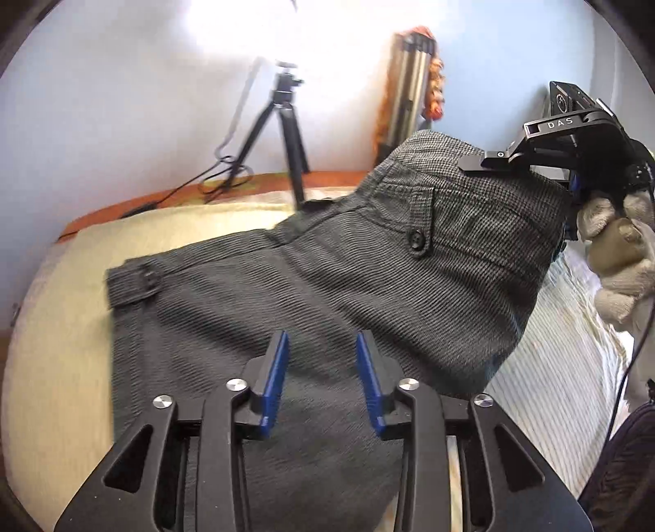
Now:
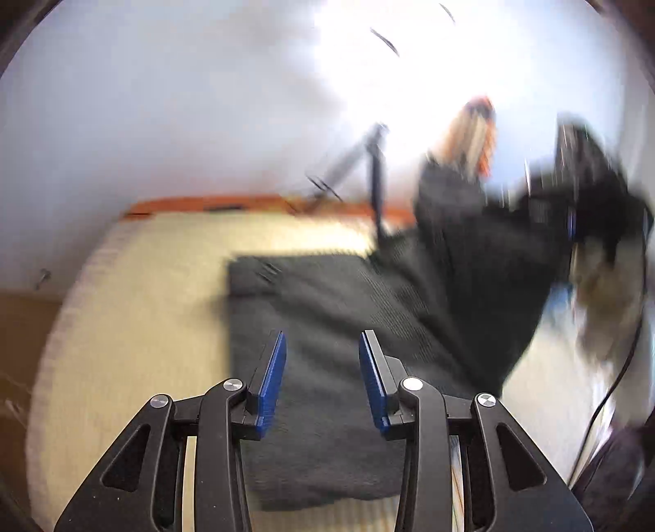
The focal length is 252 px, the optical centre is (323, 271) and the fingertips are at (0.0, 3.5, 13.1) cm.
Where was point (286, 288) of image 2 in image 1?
[164, 291]
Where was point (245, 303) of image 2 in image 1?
[127, 315]
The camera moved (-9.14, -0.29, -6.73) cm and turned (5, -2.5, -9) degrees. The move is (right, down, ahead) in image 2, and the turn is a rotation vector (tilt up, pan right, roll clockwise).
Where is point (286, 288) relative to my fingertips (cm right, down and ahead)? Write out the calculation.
Match in image 1: (164, 291)
Lens distortion: too large to triangulate
Depth ≈ 25.5 cm
Right of the camera = (x - centre x) × depth / focal length = (286 - 323) × 25.5 / 252 = -3.7 cm
Down from the camera = (y - centre y) × depth / focal length = (288 - 271) × 25.5 / 252 = 1.7 cm
From the fingertips = (right, down, depth) - fingertips = (-3.7, 1.7, 25.5) - (0.0, 3.5, 13.1) = (-3.7, -1.8, 12.4) cm
Would the fingertips close on that exact spot? no
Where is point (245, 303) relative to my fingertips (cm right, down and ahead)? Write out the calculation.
Match in image 1: (127, 315)
Lens distortion: too large to triangulate
Depth ≈ 24.3 cm
Right of the camera ≈ -7.8 cm
Down from the camera ≈ 3.2 cm
From the fingertips = (right, down, depth) - fingertips = (-7.8, 3.2, 24.3) - (0.0, 3.5, 13.1) = (-7.8, -0.3, 11.2) cm
Would the fingertips close on that exact spot? no
